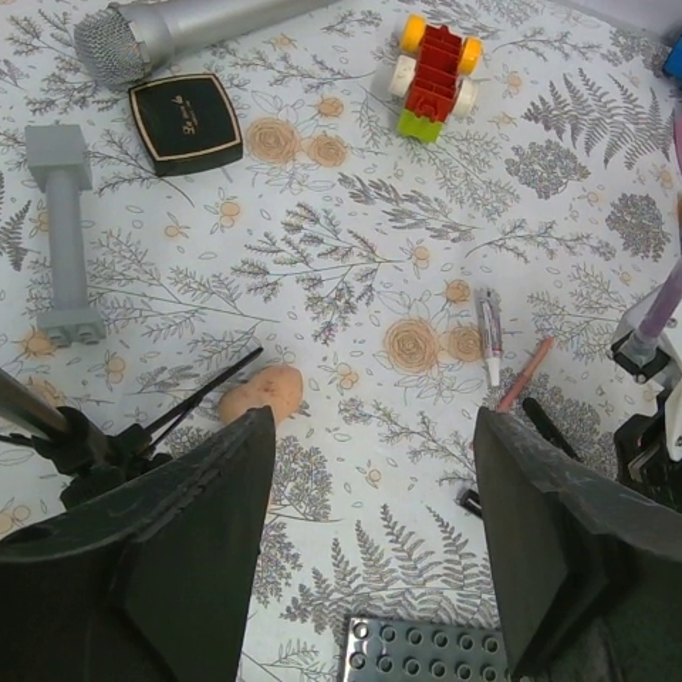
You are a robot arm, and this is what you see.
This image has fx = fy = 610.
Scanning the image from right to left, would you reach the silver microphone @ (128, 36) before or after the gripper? after
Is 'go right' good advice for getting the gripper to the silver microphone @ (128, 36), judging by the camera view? no
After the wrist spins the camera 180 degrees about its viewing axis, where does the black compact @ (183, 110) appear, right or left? right
